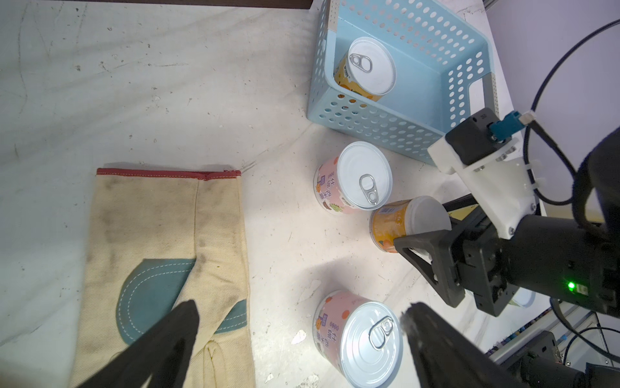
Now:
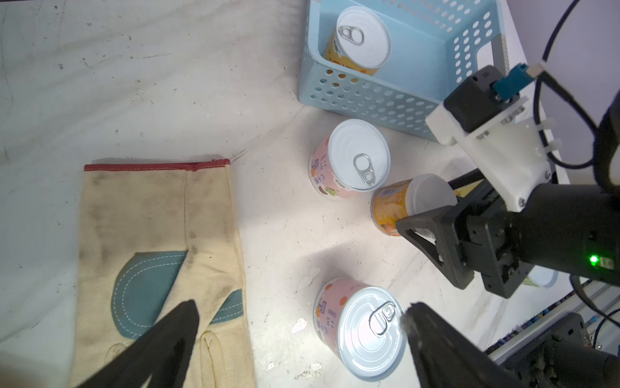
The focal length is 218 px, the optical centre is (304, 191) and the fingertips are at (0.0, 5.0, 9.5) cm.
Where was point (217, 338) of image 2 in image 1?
[221, 348]
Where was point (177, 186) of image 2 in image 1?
[188, 194]
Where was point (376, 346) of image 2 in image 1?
[374, 359]
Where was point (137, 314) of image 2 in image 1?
[142, 322]
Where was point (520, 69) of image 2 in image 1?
[514, 116]
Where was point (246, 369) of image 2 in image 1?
[248, 379]
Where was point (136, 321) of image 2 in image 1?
[141, 329]
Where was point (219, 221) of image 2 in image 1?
[228, 231]
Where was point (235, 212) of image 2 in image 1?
[243, 223]
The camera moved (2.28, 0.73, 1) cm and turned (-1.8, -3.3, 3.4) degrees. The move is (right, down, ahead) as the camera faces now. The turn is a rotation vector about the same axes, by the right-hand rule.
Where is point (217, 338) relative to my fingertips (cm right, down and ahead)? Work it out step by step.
Match in image 1: (221, 348)
Lens distortion: small
Without the rotation = (221, 348) rotated by (1.8, 3.3, -3.4) degrees = (245, 339)
Disparity in x = 245 - 217 = 28 px
Pixels from centre = 245 - 304 = -59 px
Depth = (focal length * move right - pixels from centre * move ahead) / disparity = (218 * 2.28 - (-59) * 1) / 28 = (497.04 - (-59)) / 28 = 556.04 / 28 = 19.9 cm
Right of the camera ~ -8.0 cm
Down from the camera ~ 12.6 cm
Offset = (right, down, depth) - fingertips = (-8.0, 12.6, 19.9) - (0.0, 5.0, 9.5) = (-8.0, 7.6, 10.4) cm
Between the fingers? no
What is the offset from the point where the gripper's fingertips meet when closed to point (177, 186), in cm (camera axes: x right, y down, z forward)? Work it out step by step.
Match in image 1: (188, 194)
Lens distortion: small
Without the rotation = (188, 194) rotated by (1.8, 3.3, -3.4) degrees = (204, 193)
Disparity in x = 204 - 177 = 27 px
Pixels from centre = 204 - 304 = -100 px
Depth = (focal length * move right - pixels from centre * move ahead) / disparity = (218 * 2.28 - (-100) * 1) / 27 = (497.04 - (-100)) / 27 = 597.04 / 27 = 22.1 cm
Right of the camera = (x - centre x) * depth / focal length = (177 - 304) * 22.1 / 218 = -12.9 cm
Down from the camera = (y - centre y) * depth / focal length = (186 - 191) * 22.1 / 218 = -0.5 cm
Offset = (right, down, depth) - fingertips = (-12.9, -0.5, 22.1) - (0.0, 5.0, 9.5) = (-12.9, -5.5, 12.6) cm
Between the fingers? no
